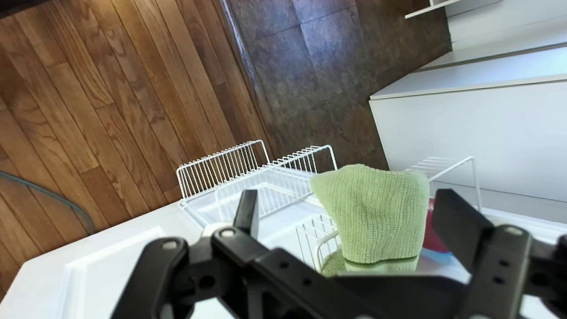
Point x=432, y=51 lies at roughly 145.5 centimeters from the camera.
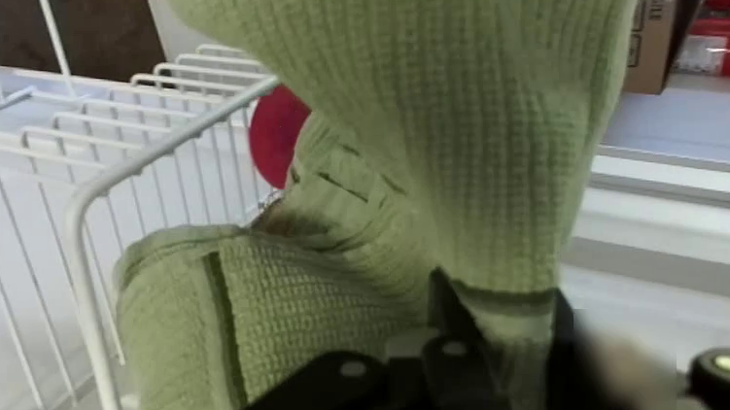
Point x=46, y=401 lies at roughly 28.8 centimeters from the camera.
